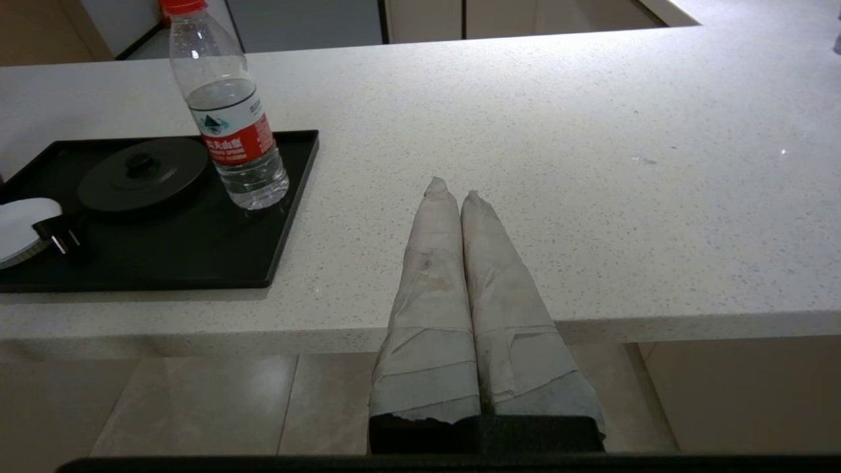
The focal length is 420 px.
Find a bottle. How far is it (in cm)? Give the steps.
Pixel: (208, 63)
Edges: (191, 112), (256, 88)
Size in pixels = √((256 - 191)² + (112 - 88)²) = 69 px
Physical size ≈ 6.0 cm
Distance from the camera = focal length · physical size / size in pixels = 420 · 6.0 / 69 = 36.5 cm
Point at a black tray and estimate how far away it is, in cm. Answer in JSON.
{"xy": [205, 245], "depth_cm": 41.7}
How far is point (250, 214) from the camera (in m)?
0.444
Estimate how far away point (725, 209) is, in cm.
40.7
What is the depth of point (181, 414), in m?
1.139
